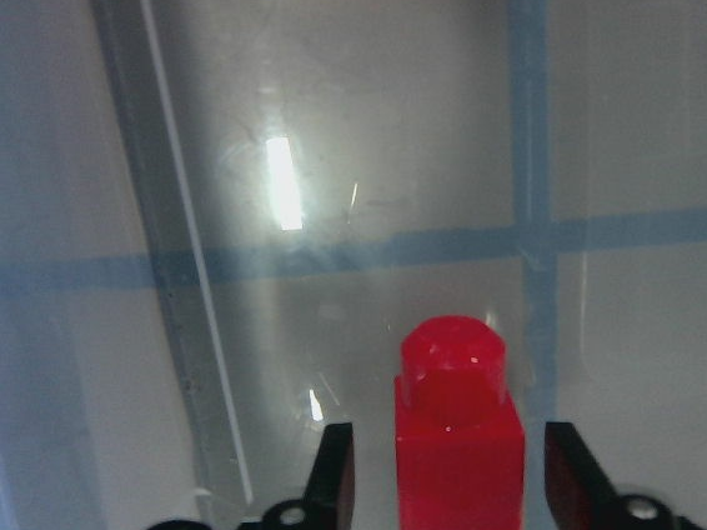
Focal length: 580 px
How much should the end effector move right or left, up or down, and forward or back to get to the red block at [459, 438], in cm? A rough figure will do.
0 cm right, then 1 cm up, then 2 cm back
